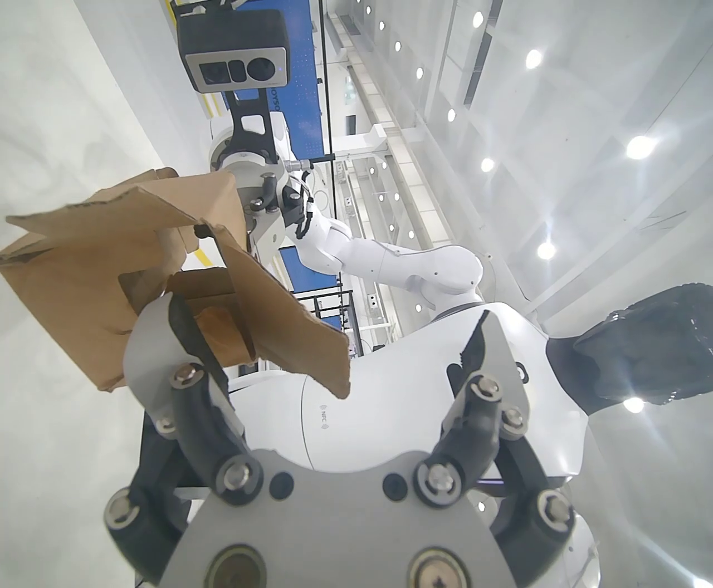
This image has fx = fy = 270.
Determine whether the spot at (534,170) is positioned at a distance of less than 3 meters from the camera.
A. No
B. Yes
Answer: A. No
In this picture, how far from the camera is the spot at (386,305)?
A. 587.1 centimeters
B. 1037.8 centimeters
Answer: A. 587.1 centimeters
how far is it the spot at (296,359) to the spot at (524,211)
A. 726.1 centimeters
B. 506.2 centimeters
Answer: B. 506.2 centimeters
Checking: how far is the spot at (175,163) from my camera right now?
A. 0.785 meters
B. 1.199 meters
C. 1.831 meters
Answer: C. 1.831 meters
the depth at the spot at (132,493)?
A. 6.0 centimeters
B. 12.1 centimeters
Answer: A. 6.0 centimeters
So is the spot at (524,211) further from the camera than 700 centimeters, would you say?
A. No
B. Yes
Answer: A. No
